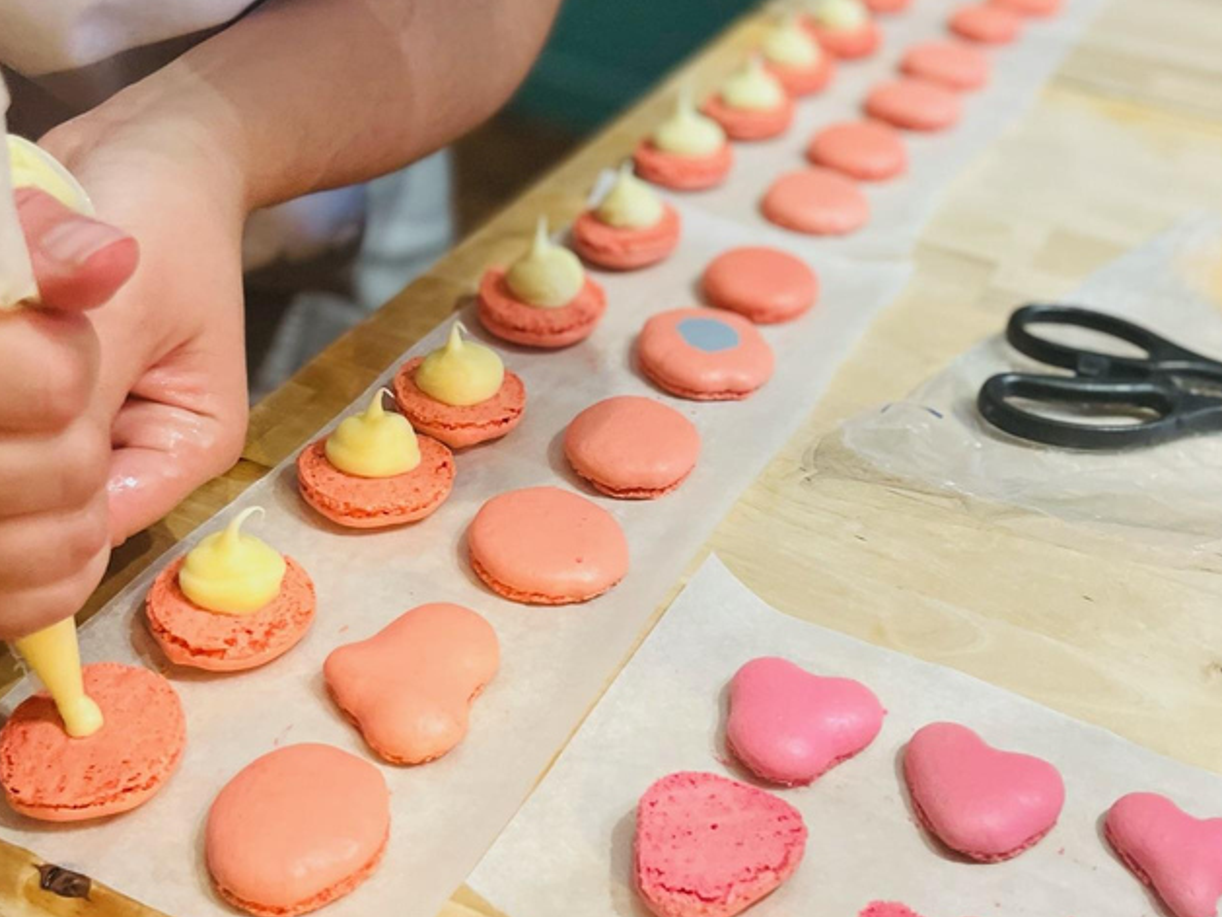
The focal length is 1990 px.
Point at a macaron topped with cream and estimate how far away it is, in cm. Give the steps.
Location: (230, 602)
Edges: (148, 625), (310, 579)
Apparent size = √((310 − 148)² + (625 − 579)²) = 168 px
Real size ≈ 4.6 cm
Distance from the camera = focal length × real size ÷ apparent size = 1990 × 4.6 ÷ 168 = 54.5 cm
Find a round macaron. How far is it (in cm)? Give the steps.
Location: (96, 756)
Edges: (2, 787), (181, 709)
Apparent size = √((181 − 2)² + (787 − 709)²) = 195 px
Real size ≈ 4.9 cm
Distance from the camera = focal length × real size ÷ apparent size = 1990 × 4.9 ÷ 195 = 50.0 cm
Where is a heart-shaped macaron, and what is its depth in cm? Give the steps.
Location: (796, 721)
Edges: (728, 715), (882, 725)
Apparent size = √((882 − 728)² + (725 − 715)²) = 154 px
Real size ≈ 4.1 cm
Distance from the camera = focal length × real size ÷ apparent size = 1990 × 4.1 ÷ 154 = 53.0 cm
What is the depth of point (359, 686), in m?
0.530
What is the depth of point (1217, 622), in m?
0.586
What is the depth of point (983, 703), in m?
0.550
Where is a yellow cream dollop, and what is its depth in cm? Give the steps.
Location: (232, 571)
Edges: (179, 586), (281, 555)
Apparent size = √((281 − 179)² + (586 − 555)²) = 107 px
Real size ≈ 2.9 cm
Distance from the camera = focal length × real size ÷ apparent size = 1990 × 2.9 ÷ 107 = 53.9 cm
